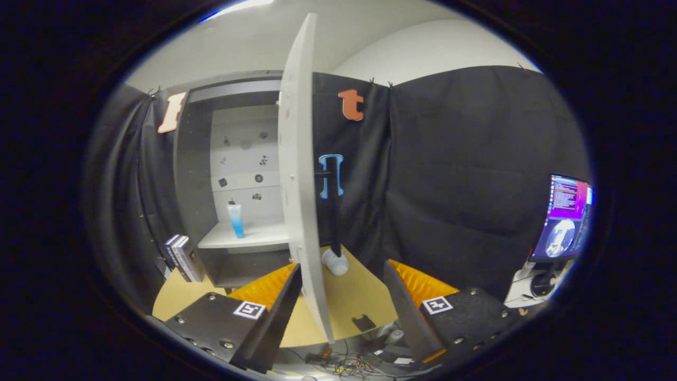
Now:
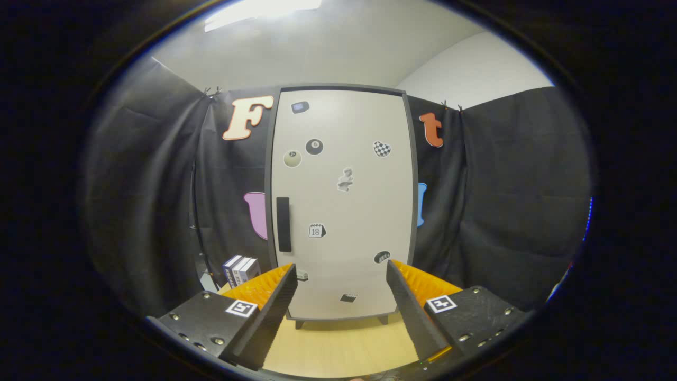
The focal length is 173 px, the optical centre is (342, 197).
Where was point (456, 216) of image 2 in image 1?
[379, 187]
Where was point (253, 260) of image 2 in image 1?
[187, 237]
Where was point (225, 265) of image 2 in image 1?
[166, 244]
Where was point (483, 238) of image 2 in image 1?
[410, 210]
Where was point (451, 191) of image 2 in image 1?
[371, 163]
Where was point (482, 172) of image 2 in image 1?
[406, 144]
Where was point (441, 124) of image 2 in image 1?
[364, 99]
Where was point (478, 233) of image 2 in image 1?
[405, 204]
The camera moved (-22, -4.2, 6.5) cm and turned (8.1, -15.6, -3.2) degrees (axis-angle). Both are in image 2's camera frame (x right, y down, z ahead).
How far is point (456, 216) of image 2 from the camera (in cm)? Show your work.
Match in image 1: (379, 187)
Lens distortion: too large to triangulate
Estimated depth: about 101.2 cm
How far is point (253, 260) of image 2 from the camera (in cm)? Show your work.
Match in image 1: (187, 237)
Lens distortion: too large to triangulate
Estimated depth: about 69.4 cm
